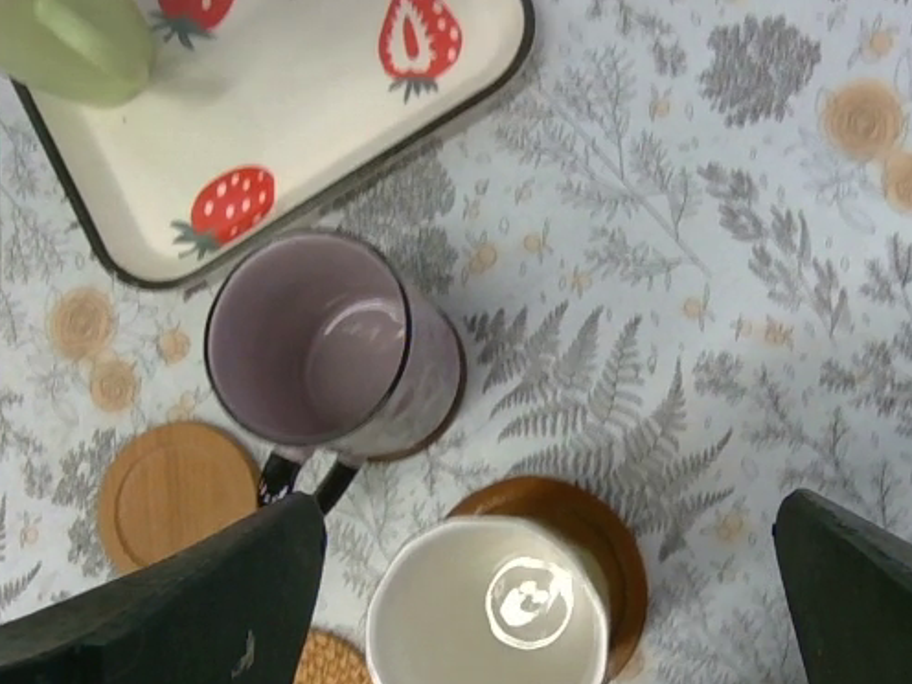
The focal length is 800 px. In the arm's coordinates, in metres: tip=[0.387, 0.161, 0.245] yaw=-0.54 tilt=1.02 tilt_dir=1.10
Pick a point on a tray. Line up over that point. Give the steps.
Tray: at (326, 59)
Spot straight below the gripper: (613, 517)
Offset right in the image ~ -0.153 m
Offset up in the image ~ 0.249 m
Image right, in the arm's axes = (cos(yaw), sin(yaw)) = (cos(-0.54), sin(-0.54)) = (0.858, -0.514)
Image up, in the arm's axes = (-sin(yaw), cos(yaw)) = (0.514, 0.858)
Move = offset right * image right + offset up * image up = -0.153 * (0.858, -0.514) + 0.249 * (0.514, 0.858) = (-0.003, 0.292) m
Goal = tip + move = (0.387, 0.161) + (-0.003, 0.292) = (0.384, 0.453) m
Length of the move = sqrt((-0.003)**2 + 0.292**2) = 0.292 m
Lined up before the move (within 0.02 m)? 0.292 >= 0.02, so no
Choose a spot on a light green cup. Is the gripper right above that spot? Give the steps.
Light green cup: at (50, 24)
Spot straight below the gripper: (613, 517)
Offset right in the image ~ -0.253 m
Offset up in the image ~ 0.227 m
Image right, in the arm's axes = (cos(yaw), sin(yaw)) = (cos(-0.54), sin(-0.54)) = (0.858, -0.514)
Image up, in the arm's axes = (-sin(yaw), cos(yaw)) = (0.514, 0.858)
Move = offset right * image right + offset up * image up = -0.253 * (0.858, -0.514) + 0.227 * (0.514, 0.858) = (-0.100, 0.325) m
Goal = tip + move = (0.387, 0.161) + (-0.100, 0.325) = (0.287, 0.486) m
Length of the move = sqrt((-0.100)**2 + 0.325**2) = 0.340 m
Lined up (within 0.02 m)? 0.340 >= 0.02, so no
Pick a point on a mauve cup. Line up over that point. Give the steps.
Mauve cup: at (331, 346)
Spot straight below the gripper: (613, 517)
Offset right in the image ~ -0.143 m
Offset up in the image ~ 0.088 m
Image right, in the arm's axes = (cos(yaw), sin(yaw)) = (cos(-0.54), sin(-0.54)) = (0.858, -0.514)
Image up, in the arm's axes = (-sin(yaw), cos(yaw)) = (0.514, 0.858)
Move = offset right * image right + offset up * image up = -0.143 * (0.858, -0.514) + 0.088 * (0.514, 0.858) = (-0.077, 0.149) m
Goal = tip + move = (0.387, 0.161) + (-0.077, 0.149) = (0.310, 0.310) m
Length of the move = sqrt((-0.077)**2 + 0.149**2) = 0.168 m
Lined up before the move (within 0.02 m)? 0.168 >= 0.02, so no
